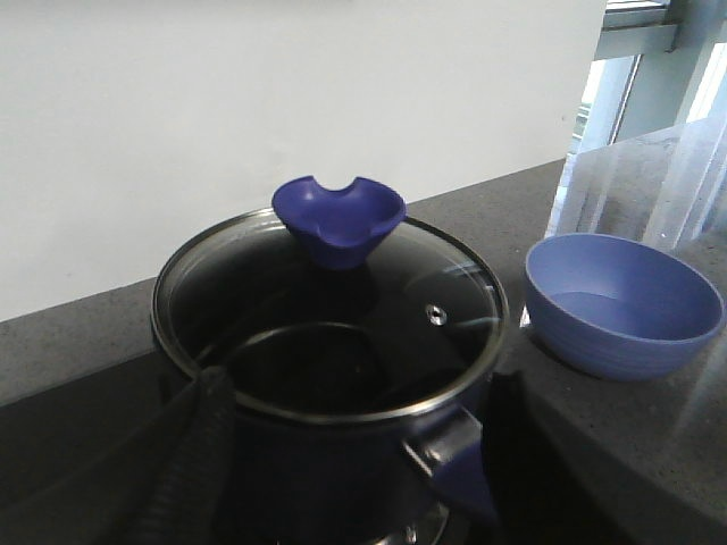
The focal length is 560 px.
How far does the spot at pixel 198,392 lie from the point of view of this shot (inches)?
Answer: 3.8 inches.
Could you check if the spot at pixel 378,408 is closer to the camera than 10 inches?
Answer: Yes.
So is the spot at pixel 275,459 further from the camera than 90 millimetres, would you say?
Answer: Yes.
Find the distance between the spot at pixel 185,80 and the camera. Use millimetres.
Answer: 445 millimetres.
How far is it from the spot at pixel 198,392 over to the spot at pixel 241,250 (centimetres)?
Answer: 20.7 centimetres.
